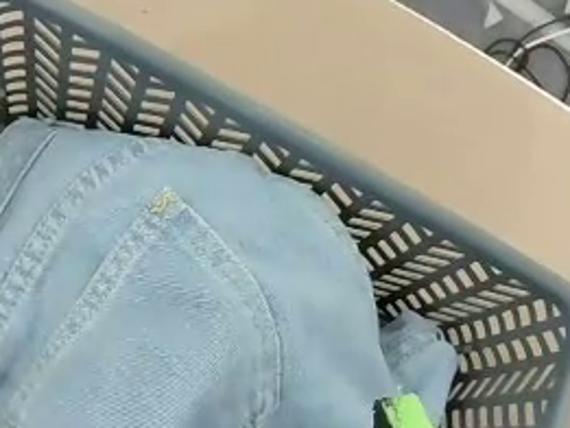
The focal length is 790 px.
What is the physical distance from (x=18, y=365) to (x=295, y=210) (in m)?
0.129

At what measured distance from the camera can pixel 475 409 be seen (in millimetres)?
370

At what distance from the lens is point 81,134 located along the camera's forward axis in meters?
0.337

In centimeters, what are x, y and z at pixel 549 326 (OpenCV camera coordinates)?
(12.0, 5.0, 34.0)

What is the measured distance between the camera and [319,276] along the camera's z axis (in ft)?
1.008

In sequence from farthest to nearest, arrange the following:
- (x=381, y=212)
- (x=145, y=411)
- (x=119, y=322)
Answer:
(x=381, y=212) > (x=119, y=322) > (x=145, y=411)

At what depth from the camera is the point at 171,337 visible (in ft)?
0.893

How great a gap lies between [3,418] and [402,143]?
0.278 m

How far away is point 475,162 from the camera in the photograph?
0.480m

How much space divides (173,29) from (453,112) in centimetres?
17.9

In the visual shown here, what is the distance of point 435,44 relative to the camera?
0.495 metres

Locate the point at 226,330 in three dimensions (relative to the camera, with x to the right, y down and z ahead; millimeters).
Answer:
(-20, 41, 274)

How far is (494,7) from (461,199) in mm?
1316

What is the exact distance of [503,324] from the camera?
0.367m

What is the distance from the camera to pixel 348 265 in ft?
1.048

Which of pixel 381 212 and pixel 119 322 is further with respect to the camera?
pixel 381 212

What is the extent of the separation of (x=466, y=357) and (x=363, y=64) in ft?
0.608

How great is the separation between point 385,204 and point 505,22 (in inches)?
57.75

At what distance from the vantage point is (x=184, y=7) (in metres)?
0.450

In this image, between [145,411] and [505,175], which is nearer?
[145,411]

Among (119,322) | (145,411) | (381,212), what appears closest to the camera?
(145,411)

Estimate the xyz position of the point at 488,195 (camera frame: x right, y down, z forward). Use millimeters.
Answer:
(126, -10, 476)
